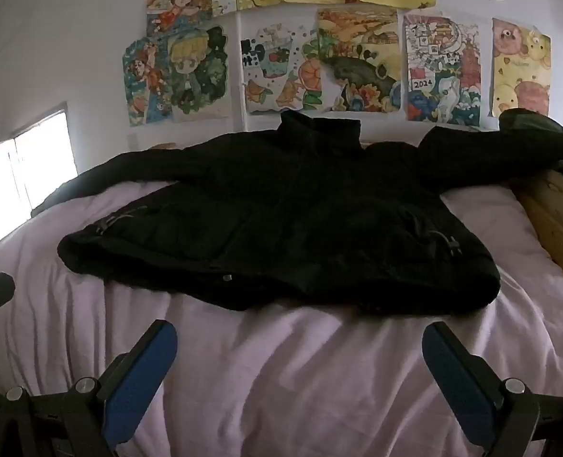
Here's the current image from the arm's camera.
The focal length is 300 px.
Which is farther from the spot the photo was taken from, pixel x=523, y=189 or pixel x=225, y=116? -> Pixel x=225, y=116.
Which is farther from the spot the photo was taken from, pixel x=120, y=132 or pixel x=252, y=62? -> Pixel x=120, y=132.
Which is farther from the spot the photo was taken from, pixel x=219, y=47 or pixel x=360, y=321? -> Pixel x=219, y=47.
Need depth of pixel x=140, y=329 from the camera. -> 24.1 cm.
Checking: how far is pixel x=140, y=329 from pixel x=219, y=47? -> 98.5 cm.
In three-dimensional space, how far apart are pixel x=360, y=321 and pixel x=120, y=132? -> 132.2 cm.
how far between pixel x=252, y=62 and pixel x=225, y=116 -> 22.0 cm.
